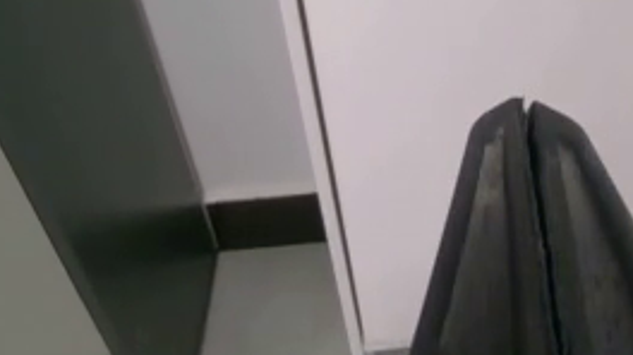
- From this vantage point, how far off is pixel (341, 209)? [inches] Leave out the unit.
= 20.4
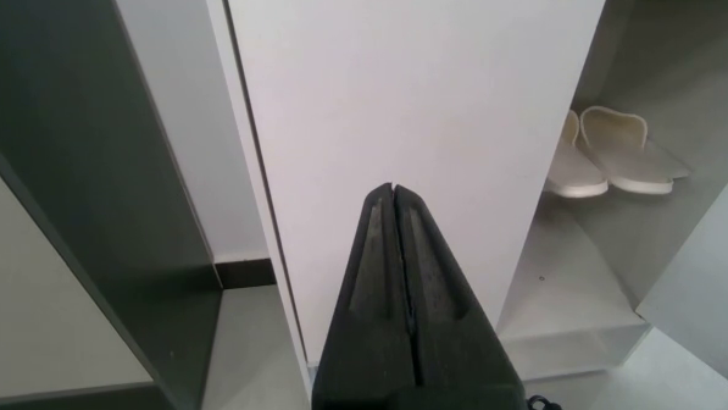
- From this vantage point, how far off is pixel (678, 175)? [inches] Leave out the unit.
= 18.0
